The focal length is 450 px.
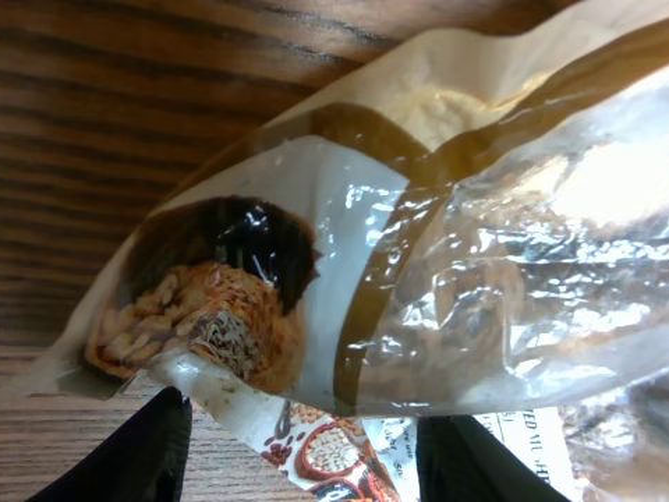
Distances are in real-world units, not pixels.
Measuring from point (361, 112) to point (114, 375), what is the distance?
7.0 centimetres

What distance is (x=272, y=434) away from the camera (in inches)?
3.65

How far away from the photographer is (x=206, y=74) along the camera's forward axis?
7.5 cm

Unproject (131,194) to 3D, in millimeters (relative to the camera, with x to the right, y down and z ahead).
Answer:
(-37, -10, 80)

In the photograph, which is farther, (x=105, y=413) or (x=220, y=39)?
(x=105, y=413)

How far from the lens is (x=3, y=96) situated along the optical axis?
0.225 feet

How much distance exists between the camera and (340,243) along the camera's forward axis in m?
0.08

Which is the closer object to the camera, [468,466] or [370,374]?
[468,466]

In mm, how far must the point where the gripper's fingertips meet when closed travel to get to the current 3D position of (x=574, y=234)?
70

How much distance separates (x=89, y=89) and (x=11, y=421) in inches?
2.93

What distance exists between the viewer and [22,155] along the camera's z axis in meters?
0.07

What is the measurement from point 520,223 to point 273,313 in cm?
5.3

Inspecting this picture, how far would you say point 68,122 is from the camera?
0.238 ft

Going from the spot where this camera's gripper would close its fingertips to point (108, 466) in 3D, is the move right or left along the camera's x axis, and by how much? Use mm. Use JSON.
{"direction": "left", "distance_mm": 24}

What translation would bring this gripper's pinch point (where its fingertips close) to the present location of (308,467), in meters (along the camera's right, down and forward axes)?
(0.003, 0.013, 0.002)

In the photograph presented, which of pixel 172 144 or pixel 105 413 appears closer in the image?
pixel 172 144

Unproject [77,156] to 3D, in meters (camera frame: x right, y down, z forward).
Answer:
(-0.045, -0.016, 0.075)

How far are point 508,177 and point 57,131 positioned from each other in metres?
0.08

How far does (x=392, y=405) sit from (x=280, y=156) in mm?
52

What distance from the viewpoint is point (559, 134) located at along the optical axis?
0.291 feet

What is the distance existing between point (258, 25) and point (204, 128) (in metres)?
0.02

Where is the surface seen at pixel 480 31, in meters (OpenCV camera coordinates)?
(0.026, -0.040, 0.085)

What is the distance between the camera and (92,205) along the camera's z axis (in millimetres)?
79

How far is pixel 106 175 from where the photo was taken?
77 mm
